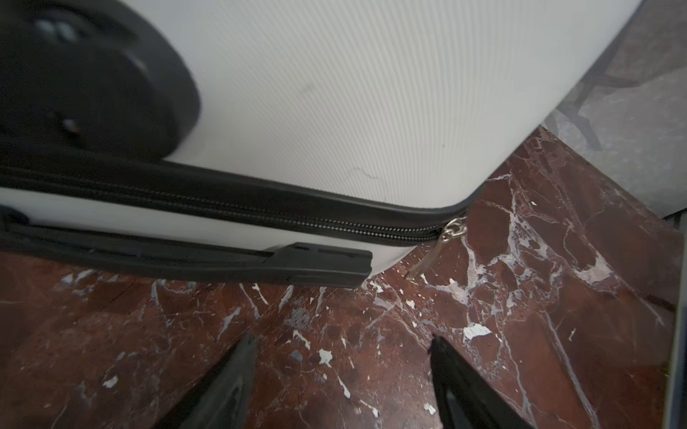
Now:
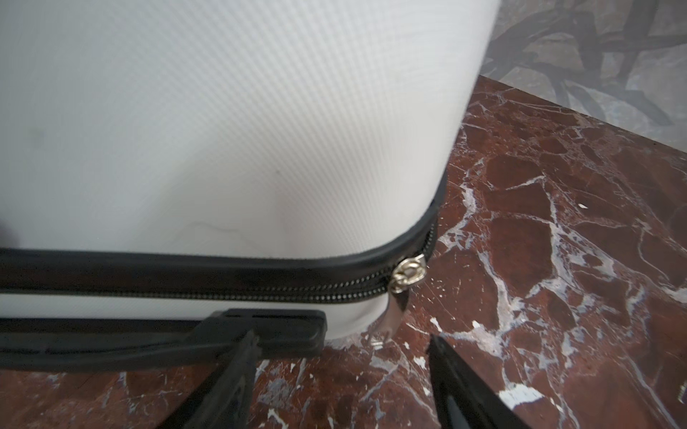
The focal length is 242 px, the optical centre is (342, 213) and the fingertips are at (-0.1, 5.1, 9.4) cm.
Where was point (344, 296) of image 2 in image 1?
[406, 238]
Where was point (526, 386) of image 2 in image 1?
[481, 325]
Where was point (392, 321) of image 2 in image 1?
[391, 273]
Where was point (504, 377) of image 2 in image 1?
[467, 318]
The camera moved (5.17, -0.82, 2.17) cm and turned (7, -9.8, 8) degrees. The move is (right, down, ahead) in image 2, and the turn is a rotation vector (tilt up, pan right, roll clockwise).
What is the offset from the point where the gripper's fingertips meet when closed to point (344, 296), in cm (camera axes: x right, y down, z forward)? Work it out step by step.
Same point in image 1: (406, 238)
Lens distortion: small
Corrected for the turn = (406, 238) rotated by (-7, 9.8, -8) degrees = (460, 258)
Disparity in x = 460 − 344 = 116 px
Pixels from centre = 460 − 342 = 118 px
Depth = (focal length × move right − pixels from centre × move ahead) / disparity = (242 × 5.17 − 118 × 2.17) / 116 = (1251.14 − 256.06) / 116 = 995.08 / 116 = 8.6 cm
Right of the camera = (x − centre x) × depth / focal length = (344 − 342) × 8.6 / 242 = 0.1 cm
Down from the camera = (y − centre y) × depth / focal length = (296 − 213) × 8.6 / 242 = 2.9 cm
From the fingertips = (right, down, depth) − fingertips = (0.1, 2.9, 8.6) − (-0.1, 5.1, 9.4) = (0.2, -2.2, -0.8) cm
Between the fingers? no
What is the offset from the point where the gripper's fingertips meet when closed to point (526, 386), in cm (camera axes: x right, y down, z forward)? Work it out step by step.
Same point in image 1: (481, 325)
Lens distortion: small
Corrected for the turn = (481, 325) rotated by (-7, 9.8, -8) degrees = (576, 354)
Disparity in x = 576 − 526 = 50 px
Pixels from centre = 576 − 342 = 234 px
Depth = (focal length × move right − pixels from centre × move ahead) / disparity = (242 × 5.17 − 234 × 2.17) / 50 = (1251.14 − 507.78) / 50 = 743.36 / 50 = 14.9 cm
Right of the camera ≈ 11.4 cm
Down from the camera ≈ 10.0 cm
From the fingertips = (right, down, depth) − fingertips = (11.4, 10.0, 14.9) − (-0.1, 5.1, 9.4) = (11.5, 4.9, 5.5) cm
Between the fingers? no
